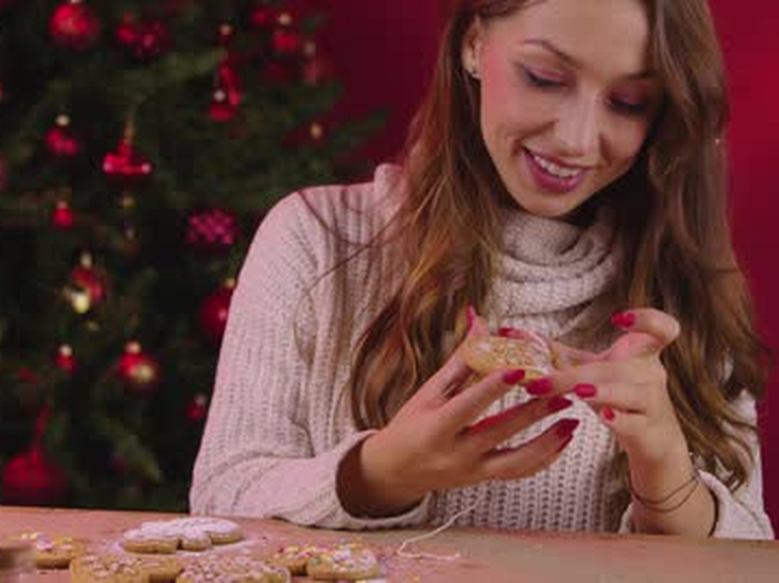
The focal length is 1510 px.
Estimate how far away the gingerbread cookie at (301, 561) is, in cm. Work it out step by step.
Edge pixels: (272, 557), (320, 557)
True span ≈ 3.9 cm
Span in the image = 320 - 272 = 48 px
Distance = focal length × true span / span in the image = 1510 × 3.9 / 48 = 122.7 cm
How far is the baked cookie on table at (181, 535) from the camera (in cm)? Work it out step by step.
Edge pixels: (120, 540), (243, 531)
True span ≈ 10.6 cm
Span in the image = √((243 - 120)² + (540 - 531)²) = 123 px
Distance = focal length × true span / span in the image = 1510 × 10.6 / 123 = 130.1 cm
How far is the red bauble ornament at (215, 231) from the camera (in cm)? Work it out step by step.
Edge pixels: (186, 228), (238, 228)
True span ≈ 9.3 cm
Span in the image = 238 - 186 = 52 px
Distance = focal length × true span / span in the image = 1510 × 9.3 / 52 = 270.1 cm
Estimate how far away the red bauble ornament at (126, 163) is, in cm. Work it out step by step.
Edge pixels: (117, 142), (150, 175)
True span ≈ 7.8 cm
Span in the image = √((150 - 117)² + (175 - 142)²) = 47 px
Distance = focal length × true span / span in the image = 1510 × 7.8 / 47 = 250.6 cm
